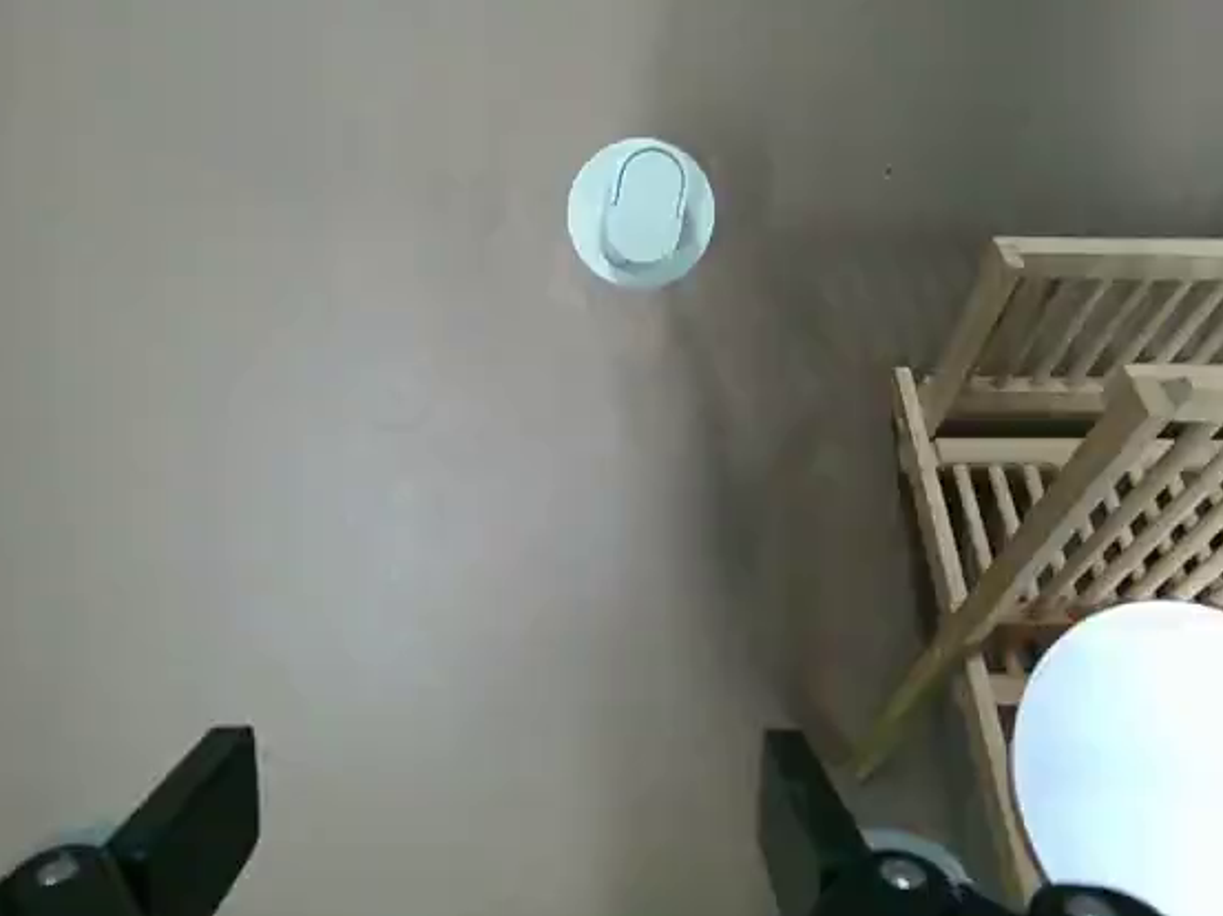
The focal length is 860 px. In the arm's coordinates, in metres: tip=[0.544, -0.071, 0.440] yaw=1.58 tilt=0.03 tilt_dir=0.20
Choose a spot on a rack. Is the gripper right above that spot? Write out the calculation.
Rack: pixel (1086, 498)
Where the gripper would land: (554, 441)
Error right in the image: about 0.220 m
Error up in the image: about 0.006 m, after correcting for the viewing angle (in raw pixels, the point is below the landing spot)
Image right, in the arm's axes = (cos(yaw), sin(yaw)) = (cos(1.58), sin(1.58)) = (-0.009, 1.000)
Image up, in the arm's axes = (-sin(yaw), cos(yaw)) = (-1.000, -0.009)
Move = error right * image right + error up * image up = 0.220 * (-0.009, 1.000) + 0.006 * (-1.000, -0.009) = (-0.008, 0.220) m
Target = tip + move = (0.544, -0.071) + (-0.008, 0.220) = (0.536, 0.149) m
Length of the move = sqrt((-0.008)^2 + 0.220^2) = 0.220 m
Lined up (within 0.02 m)? 0.220 >= 0.02, so no
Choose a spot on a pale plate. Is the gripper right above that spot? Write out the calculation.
Pale plate: pixel (1153, 742)
Where the gripper would land: (554, 441)
Error right in the image: about 0.307 m
Error up in the image: about -0.133 m
Image right, in the arm's axes = (cos(yaw), sin(yaw)) = (cos(1.58), sin(1.58)) = (-0.009, 1.000)
Image up, in the arm's axes = (-sin(yaw), cos(yaw)) = (-1.000, -0.009)
Move = error right * image right + error up * image up = 0.307 * (-0.009, 1.000) + (-0.133) * (-1.000, -0.009) = (0.130, 0.308) m
Target = tip + move = (0.544, -0.071) + (0.130, 0.308) = (0.674, 0.237) m
Length of the move = sqrt(0.130^2 + 0.308^2) = 0.334 m
Lined up (within 0.02 m)? 0.334 >= 0.02, so no
